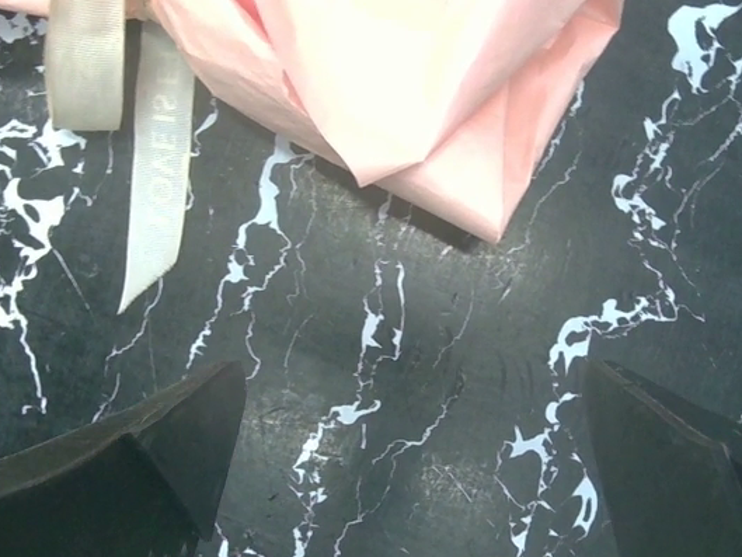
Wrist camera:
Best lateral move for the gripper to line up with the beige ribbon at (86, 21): left.
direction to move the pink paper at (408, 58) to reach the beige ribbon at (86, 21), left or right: left
